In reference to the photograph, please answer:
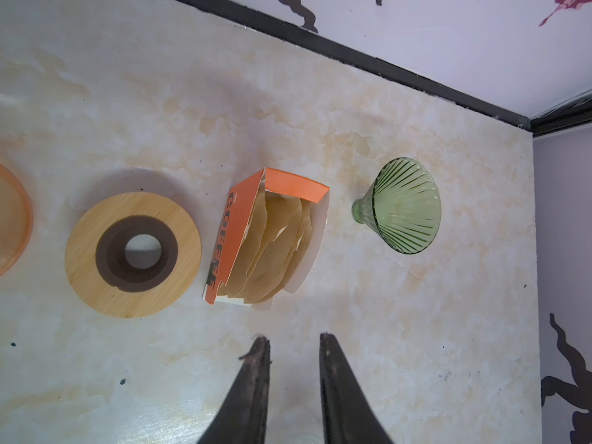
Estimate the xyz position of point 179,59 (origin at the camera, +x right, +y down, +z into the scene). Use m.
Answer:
(-0.122, -0.159, 0.250)

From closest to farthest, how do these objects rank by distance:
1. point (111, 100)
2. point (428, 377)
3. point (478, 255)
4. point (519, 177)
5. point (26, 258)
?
1. point (26, 258)
2. point (111, 100)
3. point (428, 377)
4. point (478, 255)
5. point (519, 177)

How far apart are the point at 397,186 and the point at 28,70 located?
0.361m

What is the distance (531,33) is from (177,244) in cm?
53.4

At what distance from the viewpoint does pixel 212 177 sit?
26.1cm

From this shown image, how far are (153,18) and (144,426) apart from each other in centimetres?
36.9

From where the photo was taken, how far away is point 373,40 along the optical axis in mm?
354

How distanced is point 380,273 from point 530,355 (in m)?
0.384

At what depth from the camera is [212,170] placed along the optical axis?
26.1 centimetres

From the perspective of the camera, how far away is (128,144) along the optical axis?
231 millimetres

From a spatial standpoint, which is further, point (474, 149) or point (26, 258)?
point (474, 149)

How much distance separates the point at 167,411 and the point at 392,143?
15.73 inches

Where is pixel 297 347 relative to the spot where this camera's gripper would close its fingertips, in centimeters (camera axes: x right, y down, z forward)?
(0.3, 8.9, 19.8)

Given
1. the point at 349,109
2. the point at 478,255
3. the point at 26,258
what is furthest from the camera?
the point at 478,255

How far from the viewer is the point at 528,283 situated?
485mm

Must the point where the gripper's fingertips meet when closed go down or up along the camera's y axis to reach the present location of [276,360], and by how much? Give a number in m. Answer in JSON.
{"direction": "down", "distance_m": 0.098}

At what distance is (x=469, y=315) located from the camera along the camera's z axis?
0.415 metres

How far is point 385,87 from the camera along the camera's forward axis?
1.179ft

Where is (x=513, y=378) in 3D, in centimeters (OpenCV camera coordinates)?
(38.2, 25.8, 45.4)

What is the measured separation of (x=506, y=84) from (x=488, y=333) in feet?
1.355

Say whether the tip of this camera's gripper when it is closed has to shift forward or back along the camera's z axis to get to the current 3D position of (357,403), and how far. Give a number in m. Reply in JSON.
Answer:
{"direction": "back", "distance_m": 0.032}

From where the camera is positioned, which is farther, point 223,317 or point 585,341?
point 585,341

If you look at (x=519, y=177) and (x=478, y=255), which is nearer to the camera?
(x=478, y=255)

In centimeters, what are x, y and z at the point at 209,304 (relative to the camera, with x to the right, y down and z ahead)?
(-9.0, 7.8, 25.7)

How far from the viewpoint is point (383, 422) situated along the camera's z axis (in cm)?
34.0

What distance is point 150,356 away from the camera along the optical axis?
0.236 meters

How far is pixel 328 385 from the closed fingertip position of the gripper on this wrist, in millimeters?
26
